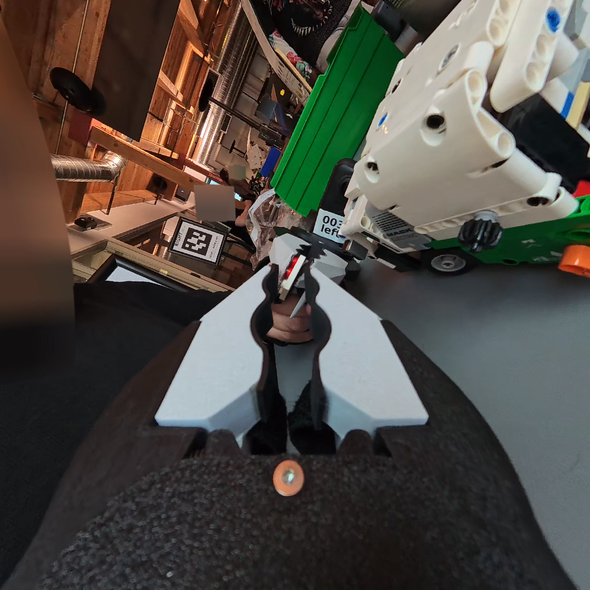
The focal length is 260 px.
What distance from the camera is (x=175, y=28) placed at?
4.25 metres

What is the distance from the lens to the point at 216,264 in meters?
1.68

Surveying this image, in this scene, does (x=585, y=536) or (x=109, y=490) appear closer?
(x=109, y=490)

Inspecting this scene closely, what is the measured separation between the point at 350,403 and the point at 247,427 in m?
0.03

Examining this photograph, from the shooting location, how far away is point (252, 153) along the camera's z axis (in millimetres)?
2968

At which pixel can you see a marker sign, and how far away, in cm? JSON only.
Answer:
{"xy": [199, 240], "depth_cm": 167.2}

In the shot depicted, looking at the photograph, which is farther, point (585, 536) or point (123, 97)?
point (123, 97)

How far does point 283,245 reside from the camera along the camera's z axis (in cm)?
19.0

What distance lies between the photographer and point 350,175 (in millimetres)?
255

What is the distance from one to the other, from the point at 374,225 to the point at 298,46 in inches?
41.95

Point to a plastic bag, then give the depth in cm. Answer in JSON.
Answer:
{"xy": [268, 217], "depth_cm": 57.9}

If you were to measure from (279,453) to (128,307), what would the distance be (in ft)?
0.94

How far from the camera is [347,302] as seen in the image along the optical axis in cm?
10.4

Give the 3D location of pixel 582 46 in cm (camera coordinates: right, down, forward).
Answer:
(8.8, -7.6, 8.1)

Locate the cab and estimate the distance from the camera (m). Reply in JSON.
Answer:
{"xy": [455, 135], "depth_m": 0.077}

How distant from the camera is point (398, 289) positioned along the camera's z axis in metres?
0.22

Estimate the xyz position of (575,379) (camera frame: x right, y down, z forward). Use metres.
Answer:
(0.107, 0.032, 0.101)

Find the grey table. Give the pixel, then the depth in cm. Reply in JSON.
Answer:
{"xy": [489, 356], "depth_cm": 13.2}

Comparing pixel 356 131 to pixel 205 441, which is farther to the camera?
pixel 356 131

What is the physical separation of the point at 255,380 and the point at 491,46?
0.360 ft

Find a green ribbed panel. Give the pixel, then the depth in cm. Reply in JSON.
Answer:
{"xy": [333, 118], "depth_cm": 42.8}

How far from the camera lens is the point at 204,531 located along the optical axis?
0.04 metres
